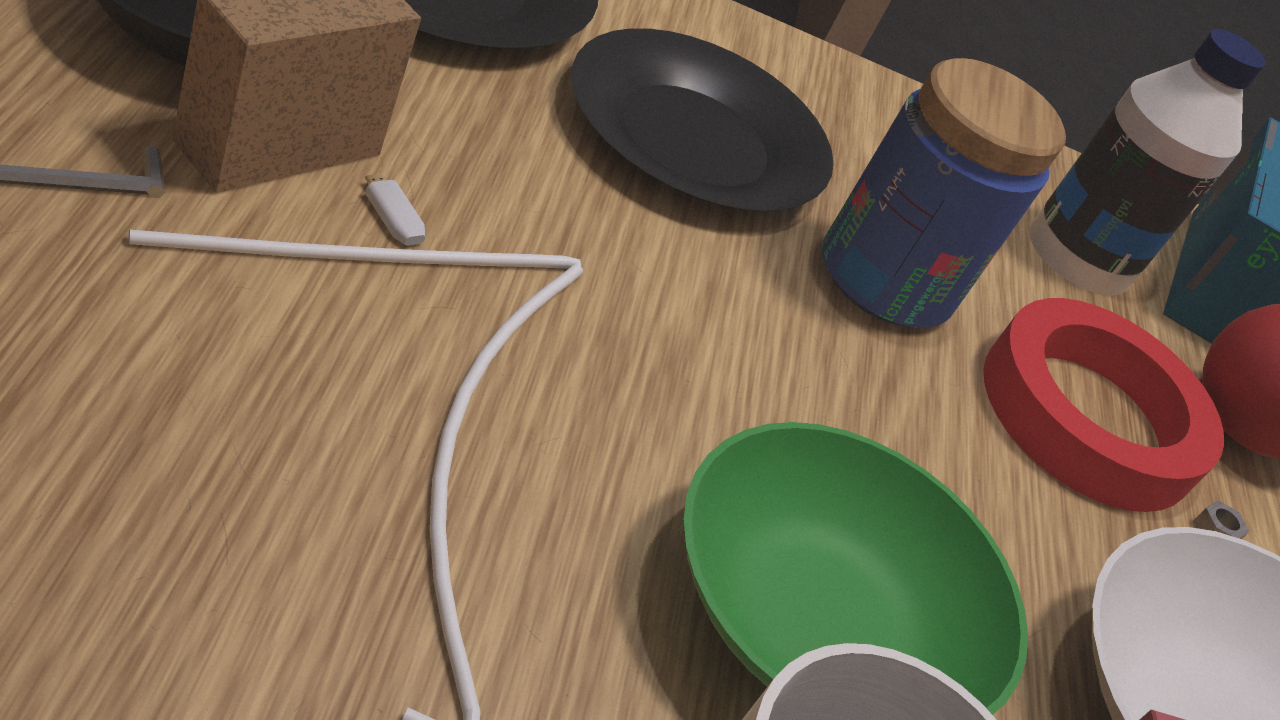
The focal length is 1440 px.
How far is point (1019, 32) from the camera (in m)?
2.742
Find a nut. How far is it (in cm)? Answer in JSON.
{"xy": [1222, 520], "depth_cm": 65.5}
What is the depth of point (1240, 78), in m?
0.687
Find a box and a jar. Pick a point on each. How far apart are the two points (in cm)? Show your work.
Box: pixel (290, 85), depth ≈ 55.4 cm
Jar: pixel (942, 193), depth ≈ 61.9 cm
Difference across the image ≈ 26.7 cm
Depth difference = 61.9 - 55.4 = 6.5 cm
Straight-line distance = √(difference across the image² + depth difference²) = √(26.7² + 6.5²) = 27.5 cm
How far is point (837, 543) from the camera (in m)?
0.555
